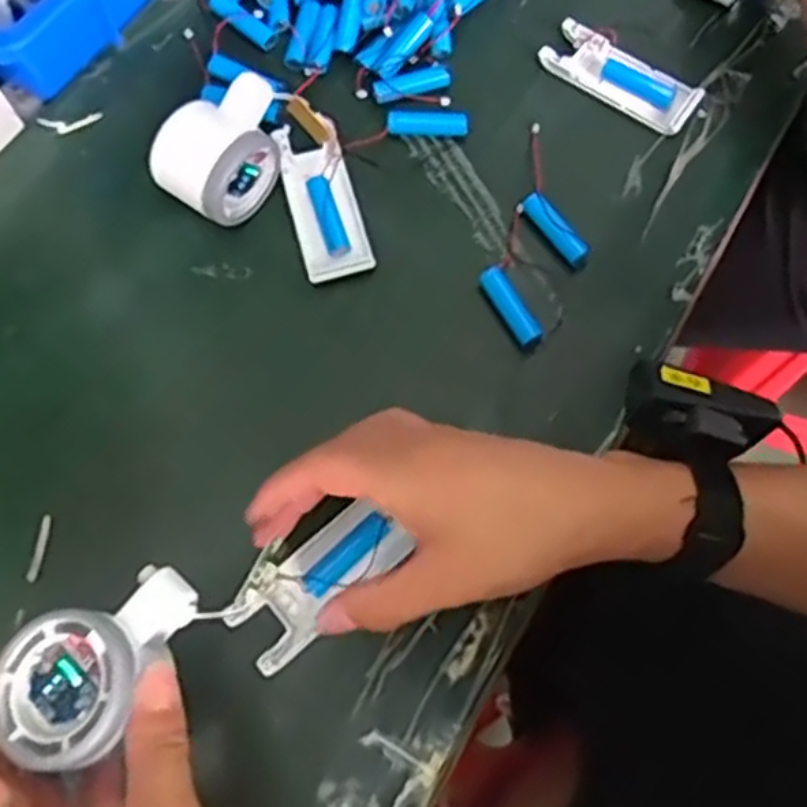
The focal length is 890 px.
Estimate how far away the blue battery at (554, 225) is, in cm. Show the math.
Edges: (525, 197), (585, 264)
True size ≈ 5.4 cm
Size in the image = √((585 − 525)² + (264 − 197)²) = 90 px
Distance = focal length × true size ÷ size in the image = 890 × 5.4 ÷ 90 = 53.4 cm
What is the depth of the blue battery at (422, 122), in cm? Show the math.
Edges: (385, 123), (468, 124)
True size ≈ 5.3 cm
Size in the image = √((468 − 385)² + (124 − 123)²) = 83 px
Distance = focal length × true size ÷ size in the image = 890 × 5.3 ÷ 83 = 56.8 cm
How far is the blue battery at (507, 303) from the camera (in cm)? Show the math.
Edges: (485, 270), (536, 346)
True size ≈ 5.2 cm
Size in the image = √((536 − 485)² + (346 − 270)²) = 92 px
Distance = focal length × true size ÷ size in the image = 890 × 5.2 ÷ 92 = 50.3 cm
